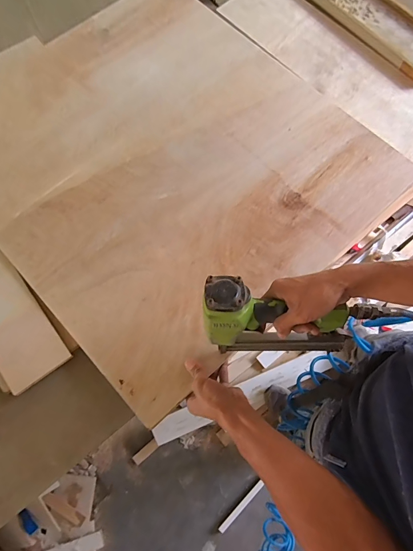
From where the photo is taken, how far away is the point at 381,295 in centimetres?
40.1

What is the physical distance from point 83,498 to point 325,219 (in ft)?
4.140

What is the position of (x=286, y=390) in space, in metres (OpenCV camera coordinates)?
(0.307, 0.441, 1.190)

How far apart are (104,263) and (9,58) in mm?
549

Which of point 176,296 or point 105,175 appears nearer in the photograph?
point 176,296

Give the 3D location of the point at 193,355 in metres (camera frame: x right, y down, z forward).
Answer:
(-0.018, 0.143, 0.564)

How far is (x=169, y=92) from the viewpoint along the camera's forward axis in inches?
30.50

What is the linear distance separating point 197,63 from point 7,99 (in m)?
0.405

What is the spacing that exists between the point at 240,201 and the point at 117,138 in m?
0.288

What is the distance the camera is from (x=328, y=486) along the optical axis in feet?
1.117

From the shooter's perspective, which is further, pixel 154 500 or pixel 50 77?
pixel 154 500

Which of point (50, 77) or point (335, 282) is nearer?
point (335, 282)

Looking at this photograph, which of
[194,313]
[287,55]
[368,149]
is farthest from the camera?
[287,55]

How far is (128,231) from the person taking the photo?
2.158 feet

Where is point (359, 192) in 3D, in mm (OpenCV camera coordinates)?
(295, -152, 629)

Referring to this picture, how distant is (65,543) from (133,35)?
1.503 m

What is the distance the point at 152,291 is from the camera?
61.3cm

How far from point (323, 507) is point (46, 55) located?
99.9 cm

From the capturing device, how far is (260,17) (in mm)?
822

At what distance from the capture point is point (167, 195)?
677mm

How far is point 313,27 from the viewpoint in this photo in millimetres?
813

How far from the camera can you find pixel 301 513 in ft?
1.075

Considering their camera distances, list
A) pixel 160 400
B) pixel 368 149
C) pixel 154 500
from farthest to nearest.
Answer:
pixel 154 500, pixel 368 149, pixel 160 400
